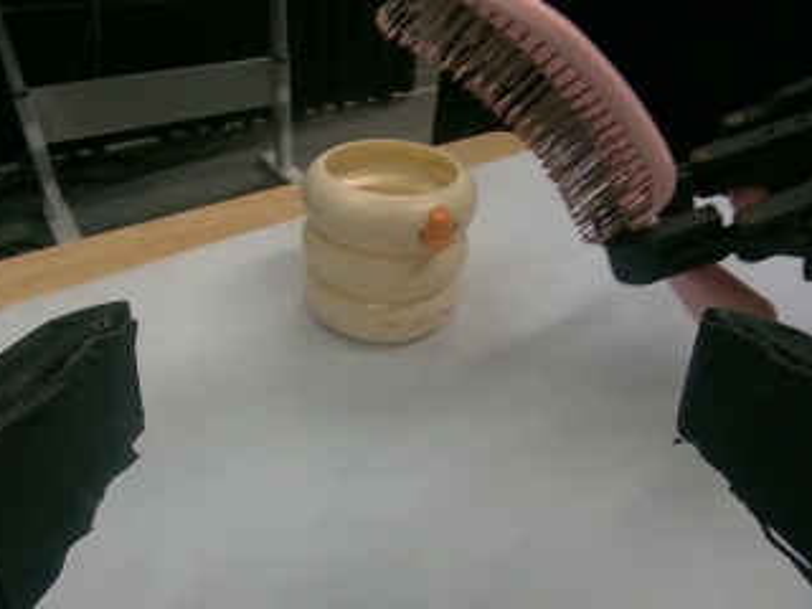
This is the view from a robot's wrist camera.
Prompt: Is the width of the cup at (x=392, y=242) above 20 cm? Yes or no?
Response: no

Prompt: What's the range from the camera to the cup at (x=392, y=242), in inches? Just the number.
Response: 11.6

